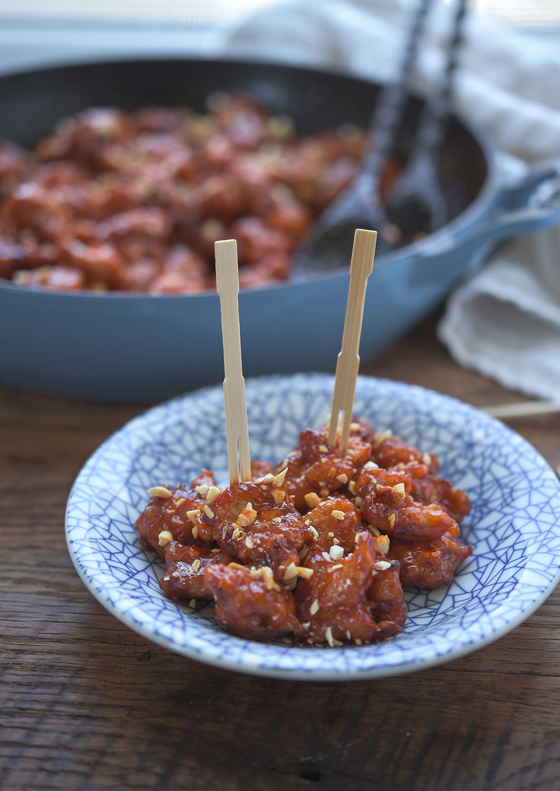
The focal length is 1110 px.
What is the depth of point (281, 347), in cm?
46.3
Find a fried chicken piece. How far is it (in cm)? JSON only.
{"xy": [340, 596], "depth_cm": 32.9}
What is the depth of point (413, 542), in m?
0.359
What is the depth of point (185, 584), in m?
0.342
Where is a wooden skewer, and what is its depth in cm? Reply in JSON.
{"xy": [233, 362], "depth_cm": 34.5}
